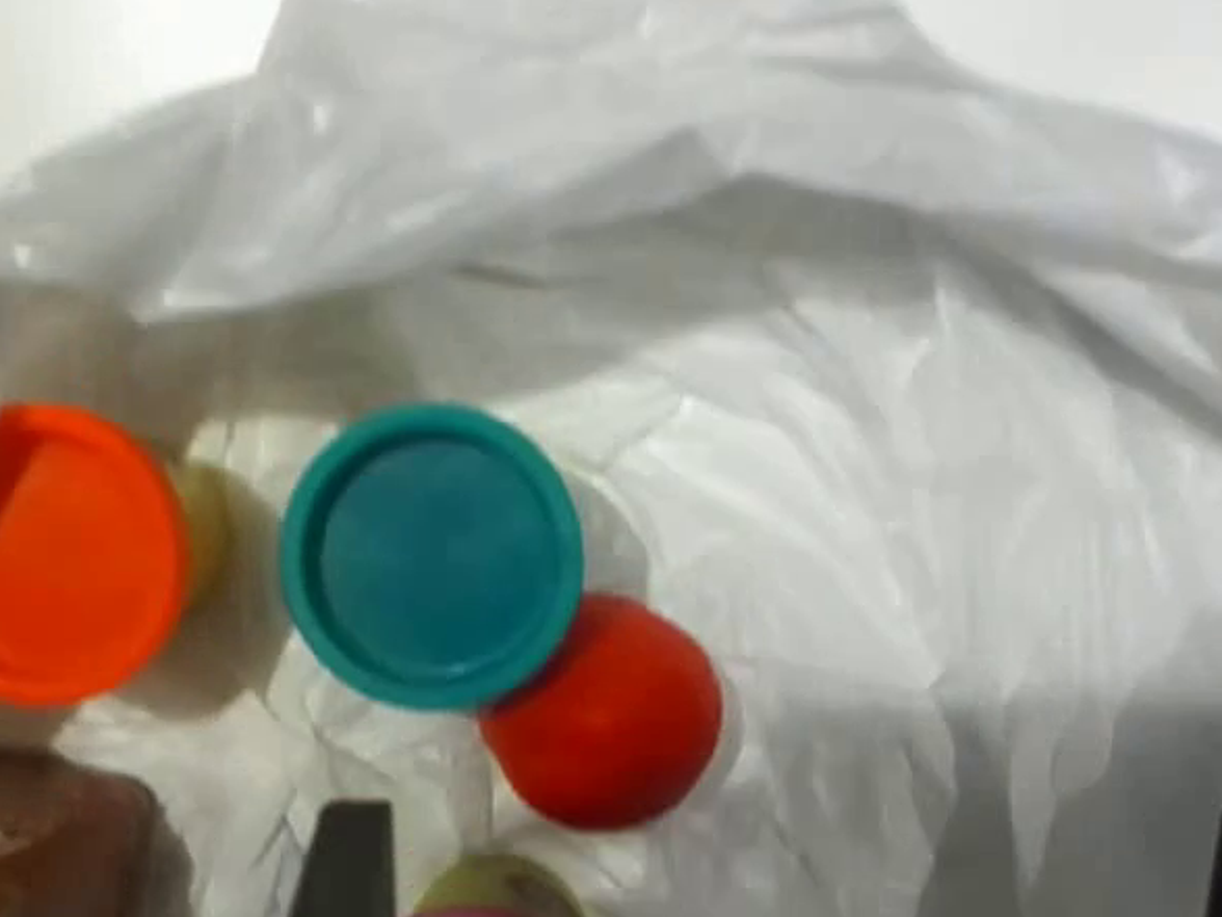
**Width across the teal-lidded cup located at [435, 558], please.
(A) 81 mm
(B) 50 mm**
B

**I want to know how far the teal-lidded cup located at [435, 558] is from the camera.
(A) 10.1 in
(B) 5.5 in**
A

